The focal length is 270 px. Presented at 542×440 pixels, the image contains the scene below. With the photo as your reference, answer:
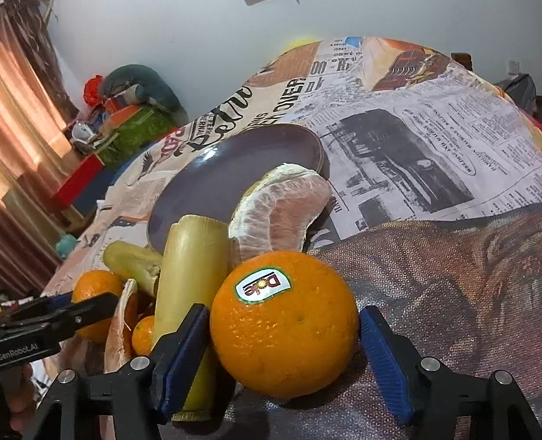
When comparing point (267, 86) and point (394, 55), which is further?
point (267, 86)

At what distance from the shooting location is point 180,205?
0.952 feet

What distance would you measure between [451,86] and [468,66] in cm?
57.8

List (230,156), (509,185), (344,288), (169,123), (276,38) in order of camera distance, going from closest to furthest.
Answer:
(344,288) → (509,185) → (230,156) → (276,38) → (169,123)

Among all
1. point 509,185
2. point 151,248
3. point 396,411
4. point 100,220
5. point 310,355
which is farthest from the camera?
point 100,220

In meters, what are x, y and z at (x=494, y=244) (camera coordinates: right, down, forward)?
(0.145, 0.012, 0.131)

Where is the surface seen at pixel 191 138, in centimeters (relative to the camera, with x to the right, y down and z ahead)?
(-16.0, -16.6, 51.1)

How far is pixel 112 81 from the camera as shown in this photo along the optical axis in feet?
4.584

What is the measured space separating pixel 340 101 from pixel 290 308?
0.328m

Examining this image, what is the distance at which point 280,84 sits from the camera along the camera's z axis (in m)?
0.538

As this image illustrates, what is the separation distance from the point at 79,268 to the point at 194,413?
30.8 centimetres

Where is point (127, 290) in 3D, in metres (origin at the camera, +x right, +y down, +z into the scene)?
(-0.104, 0.048, 0.170)

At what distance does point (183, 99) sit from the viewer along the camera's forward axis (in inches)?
64.38

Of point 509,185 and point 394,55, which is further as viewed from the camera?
point 394,55

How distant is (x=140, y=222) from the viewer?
30.8 centimetres

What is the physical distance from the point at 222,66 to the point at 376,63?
1269mm

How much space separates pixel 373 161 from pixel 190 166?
0.219 meters

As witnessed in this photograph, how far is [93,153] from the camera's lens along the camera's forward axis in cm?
102.5

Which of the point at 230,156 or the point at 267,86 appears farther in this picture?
the point at 267,86

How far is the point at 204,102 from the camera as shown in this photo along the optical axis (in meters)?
1.631

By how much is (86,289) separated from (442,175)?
294mm

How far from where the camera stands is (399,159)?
204 mm

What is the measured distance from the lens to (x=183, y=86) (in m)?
1.556
